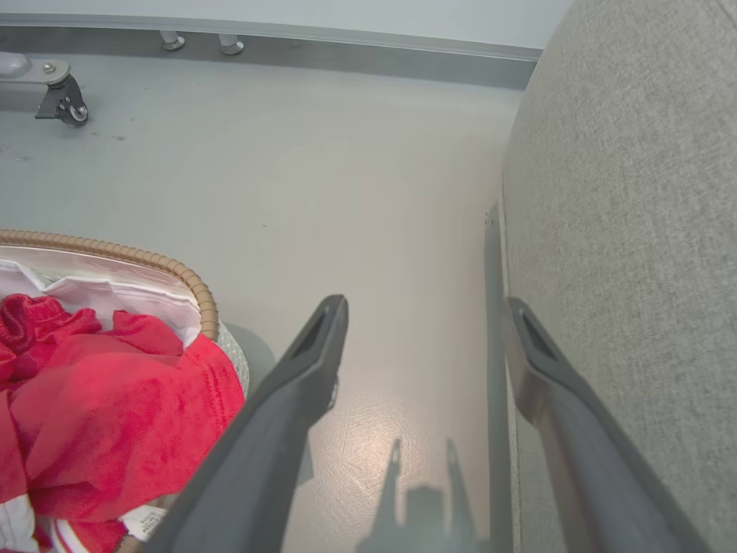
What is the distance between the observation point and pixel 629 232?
0.148m

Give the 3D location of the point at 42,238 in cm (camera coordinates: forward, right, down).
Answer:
(31.1, -24.9, -2.9)

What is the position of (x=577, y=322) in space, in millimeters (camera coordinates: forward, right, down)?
(175, 101, 22)

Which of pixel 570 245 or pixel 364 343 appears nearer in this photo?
pixel 570 245

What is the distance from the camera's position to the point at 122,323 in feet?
1.149

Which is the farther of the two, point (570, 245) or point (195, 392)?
point (195, 392)

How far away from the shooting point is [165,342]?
1.117ft

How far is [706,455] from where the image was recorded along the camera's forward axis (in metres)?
0.105

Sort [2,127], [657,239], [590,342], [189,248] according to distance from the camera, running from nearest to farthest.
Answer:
[657,239], [590,342], [189,248], [2,127]

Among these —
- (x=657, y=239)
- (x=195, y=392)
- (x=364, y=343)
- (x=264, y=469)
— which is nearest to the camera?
(x=264, y=469)

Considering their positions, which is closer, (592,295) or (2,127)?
(592,295)

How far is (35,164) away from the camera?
562mm

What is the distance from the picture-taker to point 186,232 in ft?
1.624

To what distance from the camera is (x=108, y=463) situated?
0.229m

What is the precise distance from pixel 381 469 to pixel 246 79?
0.594 meters

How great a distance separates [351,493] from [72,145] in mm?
601

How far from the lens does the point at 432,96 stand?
0.586 meters

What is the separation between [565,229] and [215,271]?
39.2cm

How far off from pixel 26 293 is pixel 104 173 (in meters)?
0.255

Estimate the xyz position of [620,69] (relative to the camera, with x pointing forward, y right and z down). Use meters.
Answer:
(0.175, 0.125, -0.103)

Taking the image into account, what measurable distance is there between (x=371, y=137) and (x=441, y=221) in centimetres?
17.2

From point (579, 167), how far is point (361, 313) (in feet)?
0.942

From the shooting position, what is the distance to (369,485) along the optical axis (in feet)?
1.170
